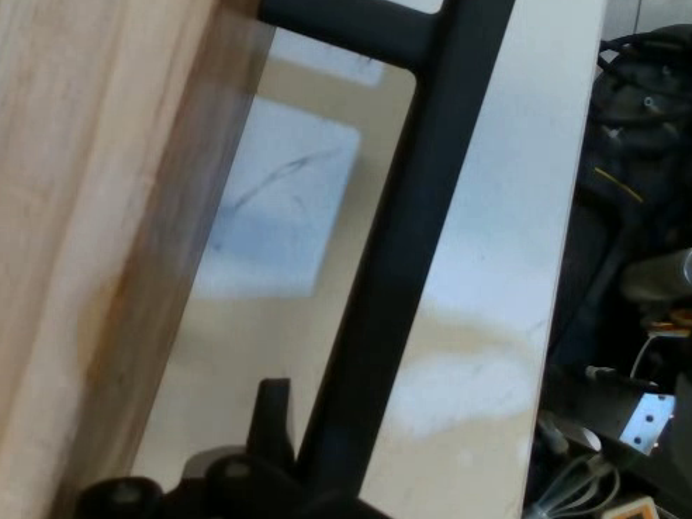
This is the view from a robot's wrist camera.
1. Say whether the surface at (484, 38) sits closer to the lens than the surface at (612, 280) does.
yes
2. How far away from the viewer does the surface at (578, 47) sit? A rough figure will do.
11 inches
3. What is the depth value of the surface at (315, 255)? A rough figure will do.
10 inches
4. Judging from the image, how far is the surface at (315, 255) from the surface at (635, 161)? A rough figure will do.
33 inches
